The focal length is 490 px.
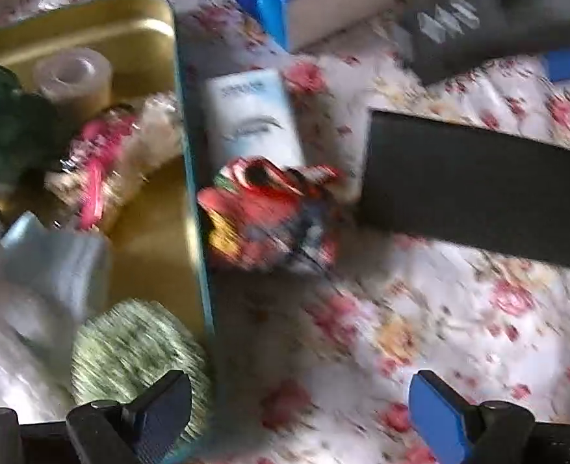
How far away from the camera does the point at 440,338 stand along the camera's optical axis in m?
0.233

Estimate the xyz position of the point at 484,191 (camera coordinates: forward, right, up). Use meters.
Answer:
(0.228, 0.099, 0.022)

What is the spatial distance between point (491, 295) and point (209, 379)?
15.3 cm

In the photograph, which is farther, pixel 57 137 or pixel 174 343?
pixel 57 137

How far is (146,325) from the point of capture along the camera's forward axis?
0.183m

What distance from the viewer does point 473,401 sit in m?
0.215

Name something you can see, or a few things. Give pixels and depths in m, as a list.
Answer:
- pale blue cloth [59, 258]: 0.193 m
- pink packet [104, 156]: 0.235 m
- green spiky ball [129, 356]: 0.175 m
- flowered cloth [462, 325]: 0.235 m
- gold tin [142, 32]: 0.314 m
- small white tissue pack [249, 115]: 0.264 m

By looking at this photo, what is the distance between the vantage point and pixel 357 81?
0.304 m

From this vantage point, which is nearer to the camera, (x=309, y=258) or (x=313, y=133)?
(x=309, y=258)

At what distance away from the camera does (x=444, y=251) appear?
0.833 ft

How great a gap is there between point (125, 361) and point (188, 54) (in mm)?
218

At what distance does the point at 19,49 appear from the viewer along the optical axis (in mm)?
307

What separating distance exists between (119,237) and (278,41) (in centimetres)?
16.4

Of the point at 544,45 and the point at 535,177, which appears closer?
the point at 544,45

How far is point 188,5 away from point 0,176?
185 millimetres

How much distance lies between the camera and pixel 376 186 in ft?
0.798

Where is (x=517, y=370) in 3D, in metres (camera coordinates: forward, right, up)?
(0.219, 0.118, -0.069)

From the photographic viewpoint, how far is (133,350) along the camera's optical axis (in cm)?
17.6
